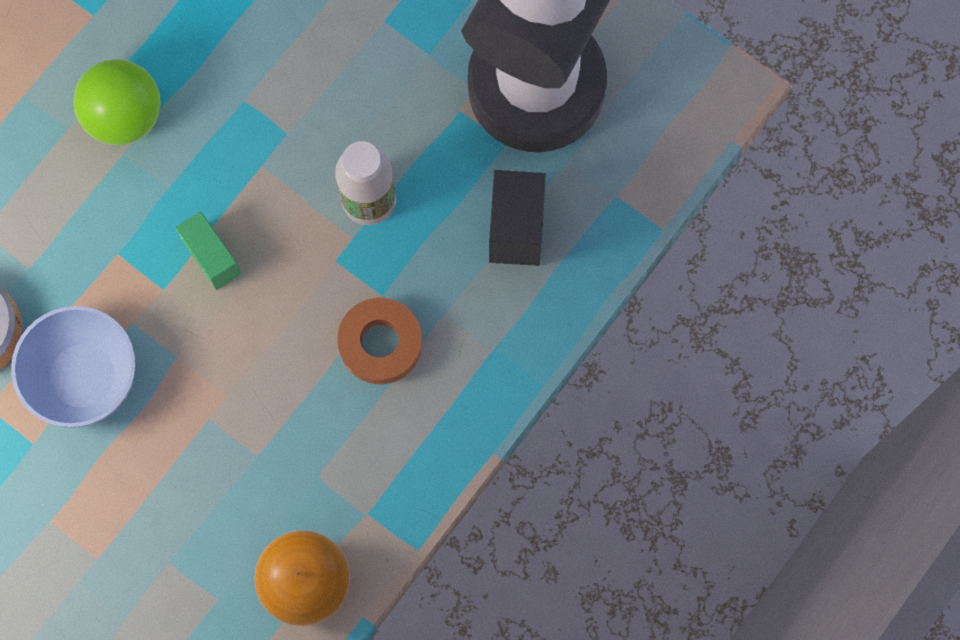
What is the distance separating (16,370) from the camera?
1603mm

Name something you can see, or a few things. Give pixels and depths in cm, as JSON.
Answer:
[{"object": "bowl", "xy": [73, 367], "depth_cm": 163.9}, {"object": "bottle", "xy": [365, 183], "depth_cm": 158.5}]

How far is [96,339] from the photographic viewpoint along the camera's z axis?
64.55 inches

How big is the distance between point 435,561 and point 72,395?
991 mm

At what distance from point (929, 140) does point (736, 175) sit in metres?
0.265

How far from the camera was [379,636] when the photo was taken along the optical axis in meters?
2.531

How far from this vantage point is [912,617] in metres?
1.130

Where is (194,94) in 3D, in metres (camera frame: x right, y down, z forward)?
(-0.243, -0.192, 1.699)

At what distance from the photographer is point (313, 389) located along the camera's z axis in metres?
1.638

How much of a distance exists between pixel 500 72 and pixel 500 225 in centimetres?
12.6

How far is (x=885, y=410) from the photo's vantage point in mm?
2597

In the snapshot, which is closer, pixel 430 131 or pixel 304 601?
pixel 304 601

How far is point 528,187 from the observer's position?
160.9 cm

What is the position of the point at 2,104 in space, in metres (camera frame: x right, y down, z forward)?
(-0.406, -0.183, 1.697)

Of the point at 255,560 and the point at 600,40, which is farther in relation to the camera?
the point at 600,40

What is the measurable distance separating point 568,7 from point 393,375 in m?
0.347

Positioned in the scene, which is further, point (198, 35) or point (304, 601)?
point (198, 35)

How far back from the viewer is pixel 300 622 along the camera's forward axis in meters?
1.548
